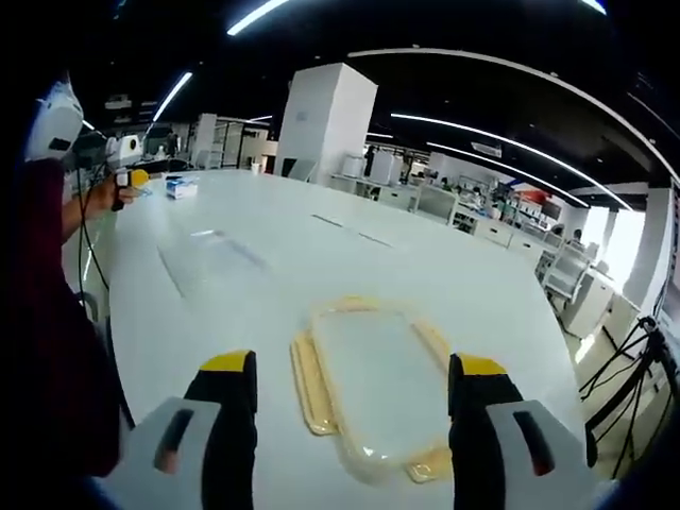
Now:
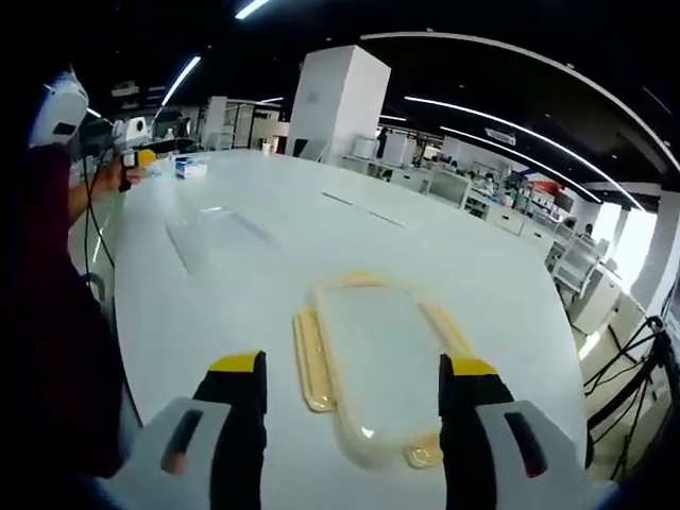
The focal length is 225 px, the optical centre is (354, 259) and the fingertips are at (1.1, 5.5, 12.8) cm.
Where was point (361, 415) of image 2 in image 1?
[361, 435]
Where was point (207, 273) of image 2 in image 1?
[201, 298]
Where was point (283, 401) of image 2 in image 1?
[284, 423]
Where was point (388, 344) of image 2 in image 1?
[384, 367]
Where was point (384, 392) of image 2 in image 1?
[382, 413]
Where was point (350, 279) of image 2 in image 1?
[345, 305]
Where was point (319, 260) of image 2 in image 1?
[312, 285]
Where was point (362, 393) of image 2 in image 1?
[362, 415]
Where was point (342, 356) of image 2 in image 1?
[340, 380]
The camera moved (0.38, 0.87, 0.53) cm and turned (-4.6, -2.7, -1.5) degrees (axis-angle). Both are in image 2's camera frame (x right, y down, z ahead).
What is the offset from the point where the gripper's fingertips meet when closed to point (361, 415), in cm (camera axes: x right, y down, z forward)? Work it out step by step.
Same point in image 1: (361, 435)
Lens distortion: too large to triangulate
Depth by eye ≈ 14.0 cm
Right of the camera ≈ 0.5 cm
Down from the camera ≈ 11.8 cm
Offset = (right, down, depth) − fingertips = (0.5, 11.8, 14.0) − (1.1, 5.5, 12.8) = (-0.6, 6.3, 1.2) cm
Is that point where the fingertips would close? no
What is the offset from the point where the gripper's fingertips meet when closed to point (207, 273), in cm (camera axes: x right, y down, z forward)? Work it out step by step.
Same point in image 1: (201, 298)
Lens distortion: too large to triangulate
Depth by eye ≈ 24.0 cm
Right of the camera ≈ -18.6 cm
Down from the camera ≈ 1.8 cm
Offset = (right, down, depth) − fingertips = (-18.6, 1.8, 24.0) − (1.1, 5.5, 12.8) = (-19.7, -3.7, 11.2) cm
Is that point where the fingertips would close? no
